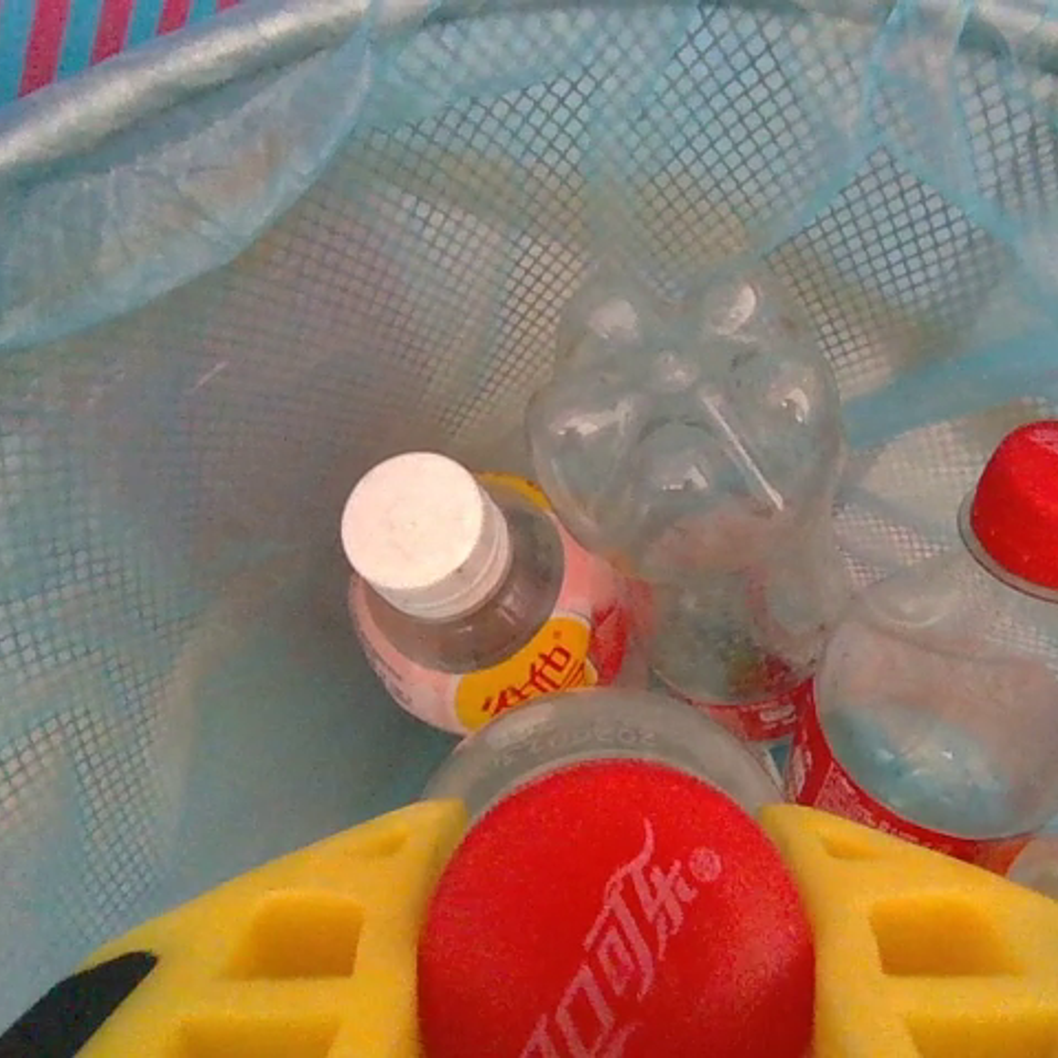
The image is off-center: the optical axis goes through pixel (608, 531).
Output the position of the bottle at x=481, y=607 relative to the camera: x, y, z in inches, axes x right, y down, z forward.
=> (-1.0, 0.6, 7.2)
